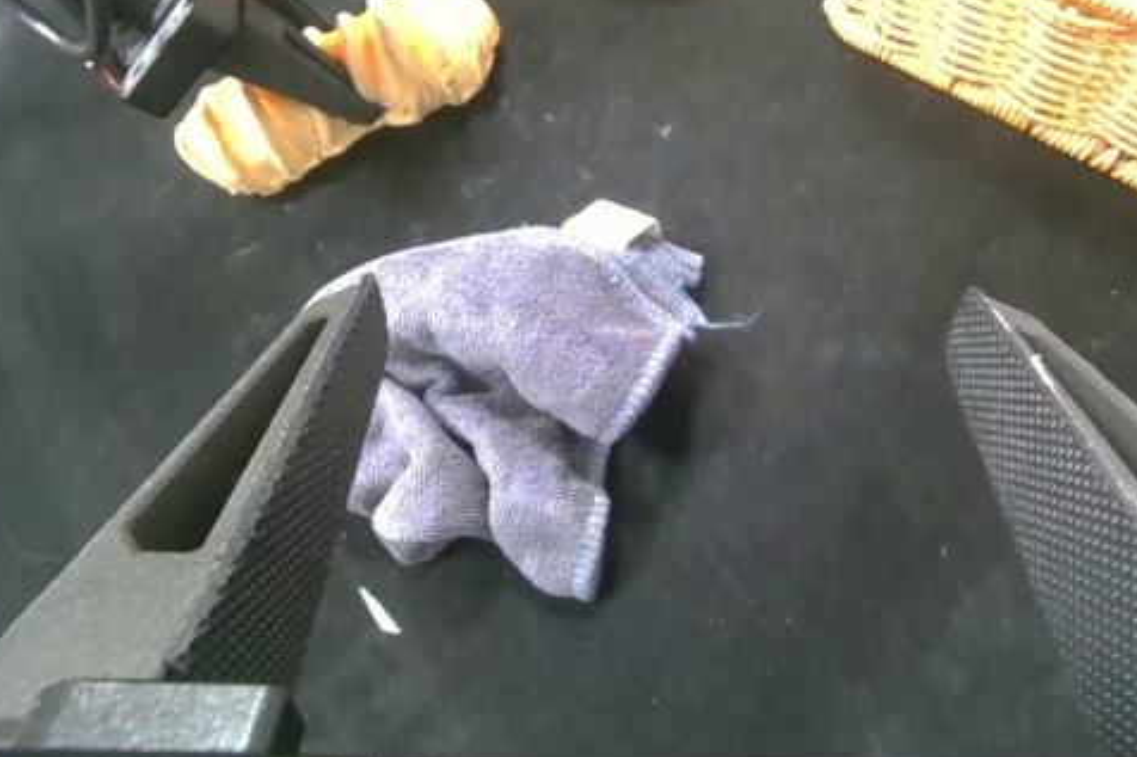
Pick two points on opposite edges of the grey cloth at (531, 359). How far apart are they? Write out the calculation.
Physical size ≈ 10.4 cm
Endpoints: (513, 562), (544, 227)
Size in the image = sqrt((544 - 513)^2 + (562 - 227)^2) = 336 px
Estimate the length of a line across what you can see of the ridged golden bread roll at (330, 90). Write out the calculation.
Physical size ≈ 14.4 cm
Endpoints: (184, 160), (490, 14)
Size in the image = sqrt((490 - 184)^2 + (160 - 14)^2) = 339 px
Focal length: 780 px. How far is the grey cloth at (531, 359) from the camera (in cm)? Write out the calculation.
Depth = focal length * physical size / size in the image = 780 * 10.4 / 336 = 24.1 cm
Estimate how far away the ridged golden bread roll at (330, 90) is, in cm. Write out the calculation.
Depth = focal length * physical size / size in the image = 780 * 14.4 / 339 = 33.1 cm
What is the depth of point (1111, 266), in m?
0.247
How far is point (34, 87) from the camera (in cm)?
42.1
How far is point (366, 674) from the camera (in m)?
0.251
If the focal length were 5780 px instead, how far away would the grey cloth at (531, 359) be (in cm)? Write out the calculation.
Depth = focal length * physical size / size in the image = 5780 * 10.4 / 336 = 178.9 cm
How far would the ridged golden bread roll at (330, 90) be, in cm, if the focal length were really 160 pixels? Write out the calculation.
Depth = focal length * physical size / size in the image = 160 * 14.4 / 339 = 6.8 cm
